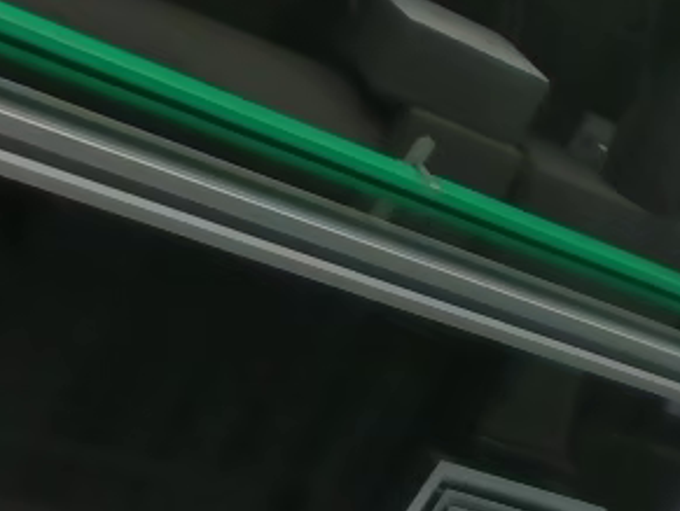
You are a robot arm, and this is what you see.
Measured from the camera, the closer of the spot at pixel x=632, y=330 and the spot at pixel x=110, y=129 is the spot at pixel x=110, y=129.
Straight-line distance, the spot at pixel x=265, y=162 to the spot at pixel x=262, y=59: 0.8 feet.
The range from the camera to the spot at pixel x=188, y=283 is 9.4 feet.
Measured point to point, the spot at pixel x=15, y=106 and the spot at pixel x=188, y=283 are 2.6 feet apart.
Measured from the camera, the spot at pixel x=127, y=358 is 9.6 feet away.
